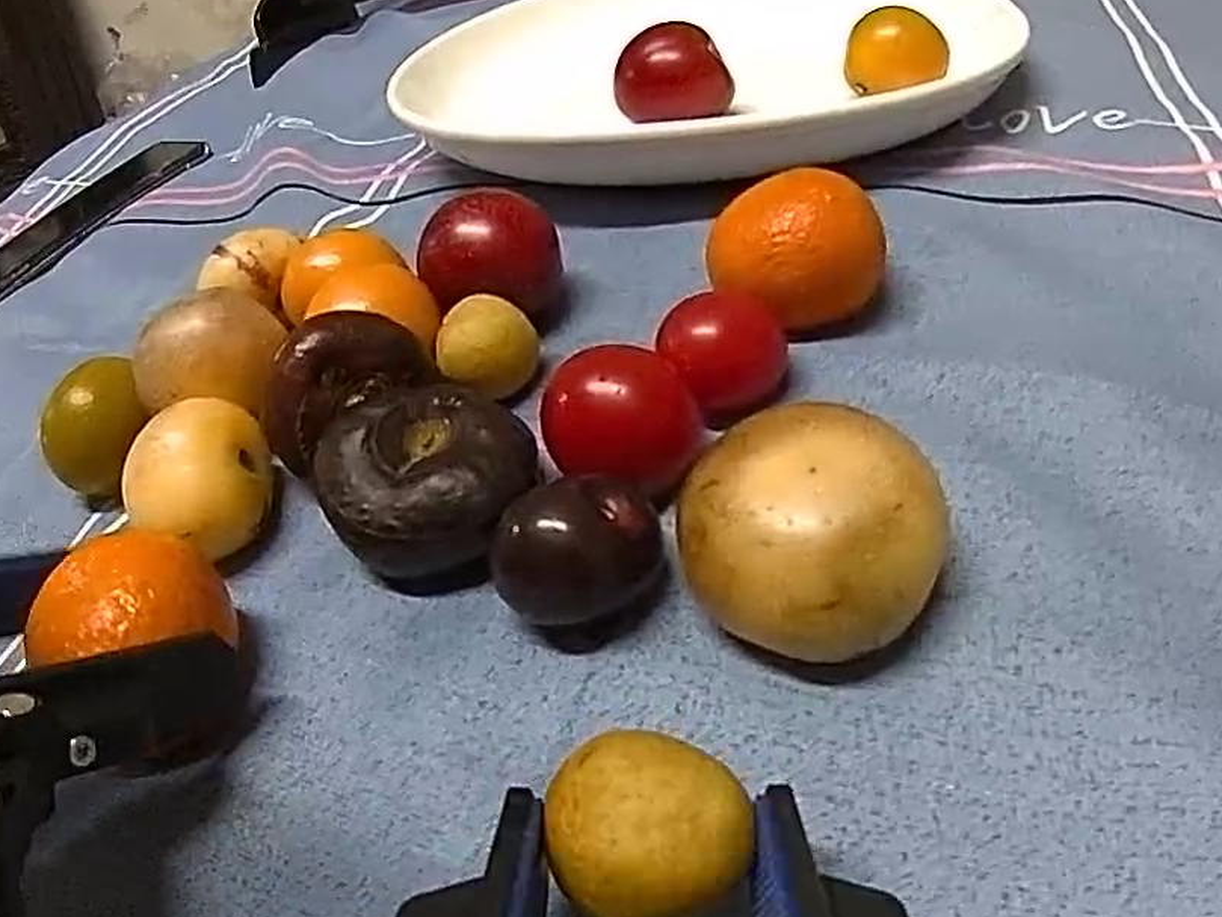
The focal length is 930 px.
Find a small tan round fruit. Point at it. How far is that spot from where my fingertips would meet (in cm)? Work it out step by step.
Where the fingertips would meet: at (663, 837), depth ≈ 12.9 cm
Small tan round fruit: at (647, 825), depth ≈ 11.0 cm
Forward = object depth - fingertip depth = 11.0 - 12.9 = -1.9 cm
Right of the fingertips ≈ -0.2 cm
Down from the fingertips ≈ -0.7 cm
Total distance = √(forward² + right² + down²) = √((-1.9)² + (-0.2)² + (-0.7)²) = 2.0 cm
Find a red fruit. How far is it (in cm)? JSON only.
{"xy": [621, 410], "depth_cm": 17.6}
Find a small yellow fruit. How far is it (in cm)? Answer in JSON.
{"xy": [487, 348], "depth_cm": 21.3}
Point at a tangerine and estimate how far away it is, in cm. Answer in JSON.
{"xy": [798, 239], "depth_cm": 20.1}
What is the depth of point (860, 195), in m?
0.205
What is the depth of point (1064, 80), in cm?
30.2
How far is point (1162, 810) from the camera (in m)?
0.123
